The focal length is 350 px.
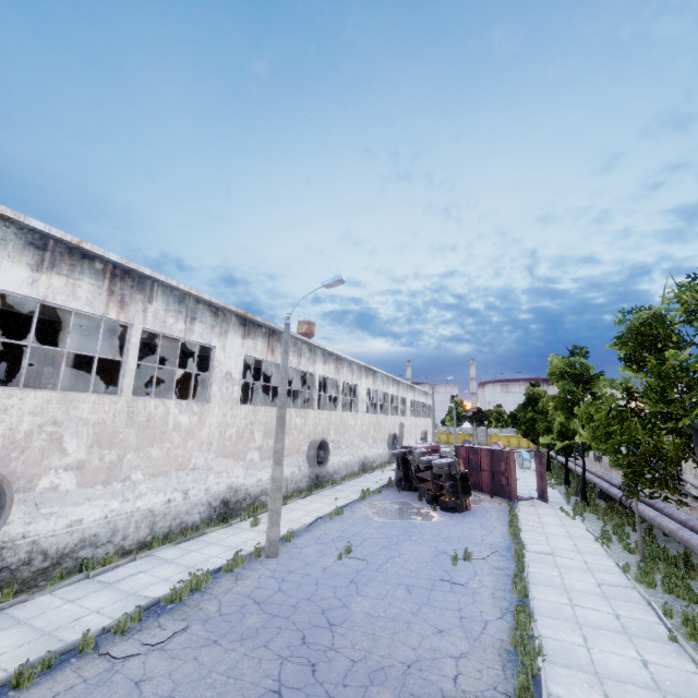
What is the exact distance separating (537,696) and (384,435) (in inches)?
1277

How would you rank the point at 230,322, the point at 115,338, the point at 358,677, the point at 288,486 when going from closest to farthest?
the point at 358,677 → the point at 230,322 → the point at 288,486 → the point at 115,338

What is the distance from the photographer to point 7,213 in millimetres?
9258

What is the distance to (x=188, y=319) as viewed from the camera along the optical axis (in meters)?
15.0

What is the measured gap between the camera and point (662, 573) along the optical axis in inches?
463

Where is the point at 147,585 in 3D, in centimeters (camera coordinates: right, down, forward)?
(-581, 681, 1007)

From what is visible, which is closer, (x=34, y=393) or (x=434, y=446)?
(x=34, y=393)

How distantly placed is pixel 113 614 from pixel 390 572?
7753 millimetres

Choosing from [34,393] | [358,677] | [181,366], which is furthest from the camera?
[181,366]

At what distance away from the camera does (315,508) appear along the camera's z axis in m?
19.1

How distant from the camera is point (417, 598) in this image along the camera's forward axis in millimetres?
9820

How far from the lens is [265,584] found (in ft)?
34.0

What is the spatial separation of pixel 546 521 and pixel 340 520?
35.0 ft

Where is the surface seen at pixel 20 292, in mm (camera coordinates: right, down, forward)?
(-9208, -1573, 9773)

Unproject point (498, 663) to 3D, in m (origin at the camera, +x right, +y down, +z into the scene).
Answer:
(3.11, 6.53, 7.24)

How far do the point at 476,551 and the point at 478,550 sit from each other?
175 mm

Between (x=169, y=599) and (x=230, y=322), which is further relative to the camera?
(x=230, y=322)

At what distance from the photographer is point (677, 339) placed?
10.4m

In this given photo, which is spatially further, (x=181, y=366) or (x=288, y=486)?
(x=181, y=366)

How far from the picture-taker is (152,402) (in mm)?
13281

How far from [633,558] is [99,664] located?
56.0 ft

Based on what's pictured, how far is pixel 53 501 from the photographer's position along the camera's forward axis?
33.7ft

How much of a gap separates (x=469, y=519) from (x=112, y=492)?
1594cm
